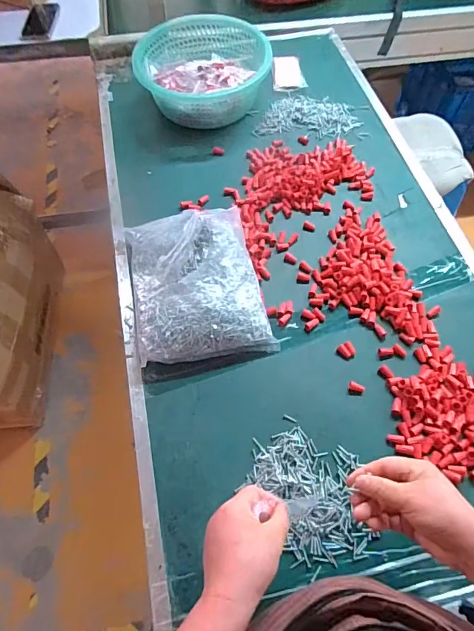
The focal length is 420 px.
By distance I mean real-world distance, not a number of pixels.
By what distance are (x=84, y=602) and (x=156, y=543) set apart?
0.839m

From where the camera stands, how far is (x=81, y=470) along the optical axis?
1.276 meters

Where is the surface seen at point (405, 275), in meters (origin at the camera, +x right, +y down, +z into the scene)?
(0.282, -0.067, 0.701)

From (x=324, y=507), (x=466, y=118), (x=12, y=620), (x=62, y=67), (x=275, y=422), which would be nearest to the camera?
(x=324, y=507)

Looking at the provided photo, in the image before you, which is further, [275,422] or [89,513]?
[89,513]

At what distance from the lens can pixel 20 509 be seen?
1226mm

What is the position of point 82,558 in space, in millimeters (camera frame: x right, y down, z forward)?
(-432, 679, 1172)

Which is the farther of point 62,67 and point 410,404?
point 62,67

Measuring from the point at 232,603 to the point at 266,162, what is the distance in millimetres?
721

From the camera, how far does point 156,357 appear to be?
0.613m

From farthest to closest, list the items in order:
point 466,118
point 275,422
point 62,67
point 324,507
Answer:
point 62,67
point 466,118
point 275,422
point 324,507

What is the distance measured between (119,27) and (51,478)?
1314 millimetres

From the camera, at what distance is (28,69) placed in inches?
85.53

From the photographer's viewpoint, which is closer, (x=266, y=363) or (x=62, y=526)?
(x=266, y=363)

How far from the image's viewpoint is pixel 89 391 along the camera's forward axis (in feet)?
4.436

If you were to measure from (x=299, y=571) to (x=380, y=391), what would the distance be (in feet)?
0.855

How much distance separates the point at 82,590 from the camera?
114.0 cm

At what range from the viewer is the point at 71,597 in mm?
1132

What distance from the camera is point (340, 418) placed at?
0.595 metres

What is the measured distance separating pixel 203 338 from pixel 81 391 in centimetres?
89.0

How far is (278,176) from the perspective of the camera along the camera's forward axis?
0.793 metres

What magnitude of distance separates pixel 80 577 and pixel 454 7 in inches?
72.55

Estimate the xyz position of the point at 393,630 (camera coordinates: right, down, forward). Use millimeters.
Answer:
(111, 225, 299)
